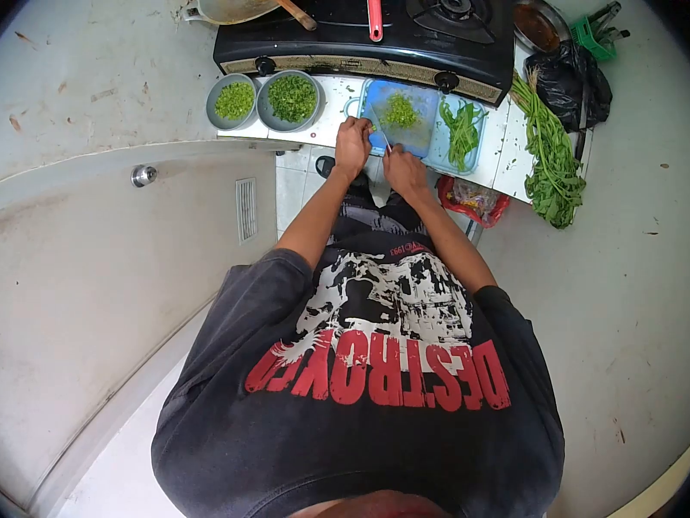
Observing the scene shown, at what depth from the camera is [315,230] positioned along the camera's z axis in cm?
41.3

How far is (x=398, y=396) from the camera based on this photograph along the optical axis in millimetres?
206

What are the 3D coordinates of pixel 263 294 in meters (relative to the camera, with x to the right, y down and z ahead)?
(-0.099, 0.043, 0.312)

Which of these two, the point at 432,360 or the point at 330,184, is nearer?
the point at 432,360

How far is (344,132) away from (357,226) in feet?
0.684

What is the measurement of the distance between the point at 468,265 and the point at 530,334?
15.2 centimetres

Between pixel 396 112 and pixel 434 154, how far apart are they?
0.445 ft

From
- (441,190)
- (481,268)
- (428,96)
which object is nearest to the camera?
(481,268)

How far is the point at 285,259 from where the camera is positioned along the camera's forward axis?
0.362 metres

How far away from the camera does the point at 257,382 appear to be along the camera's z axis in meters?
0.223

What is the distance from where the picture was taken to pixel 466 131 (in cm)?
53.3

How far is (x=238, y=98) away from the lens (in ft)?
1.898

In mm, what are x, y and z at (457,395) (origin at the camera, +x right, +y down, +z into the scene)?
(107, 127, 210)

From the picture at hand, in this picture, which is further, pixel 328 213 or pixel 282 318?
pixel 328 213

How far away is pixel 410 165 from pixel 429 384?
1.442 feet

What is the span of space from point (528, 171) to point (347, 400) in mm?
691

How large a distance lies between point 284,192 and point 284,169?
146 millimetres

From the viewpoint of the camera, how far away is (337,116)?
0.595 metres

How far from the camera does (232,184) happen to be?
3.557 ft

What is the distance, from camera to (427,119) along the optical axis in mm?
539

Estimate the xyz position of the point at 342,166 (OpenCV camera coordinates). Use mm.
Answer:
(-4, -186, 513)

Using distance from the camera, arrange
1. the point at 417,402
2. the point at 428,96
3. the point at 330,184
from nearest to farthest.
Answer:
the point at 417,402, the point at 330,184, the point at 428,96

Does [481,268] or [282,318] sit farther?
[481,268]
